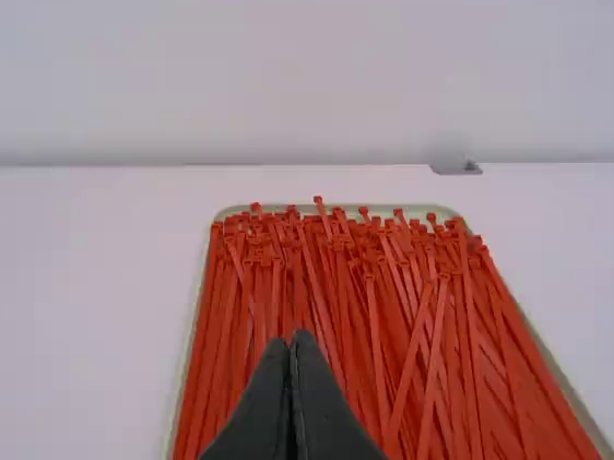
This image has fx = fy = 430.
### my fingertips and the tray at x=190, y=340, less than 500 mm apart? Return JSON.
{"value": true}

